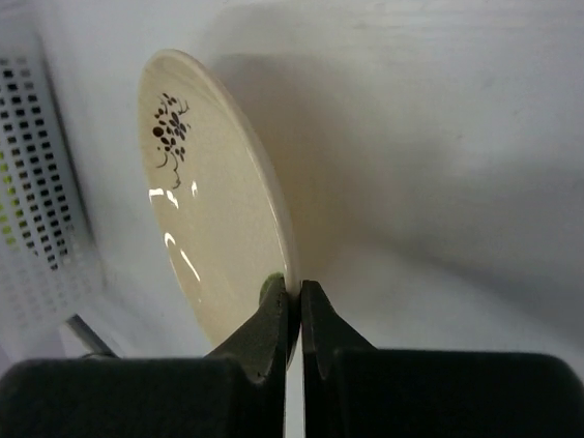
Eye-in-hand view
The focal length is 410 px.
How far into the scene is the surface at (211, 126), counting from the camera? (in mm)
192
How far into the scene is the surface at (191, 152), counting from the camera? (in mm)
214
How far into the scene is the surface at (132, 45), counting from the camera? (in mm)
264
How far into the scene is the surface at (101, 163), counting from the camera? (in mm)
356
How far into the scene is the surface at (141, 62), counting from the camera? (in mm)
262
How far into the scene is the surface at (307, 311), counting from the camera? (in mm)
109
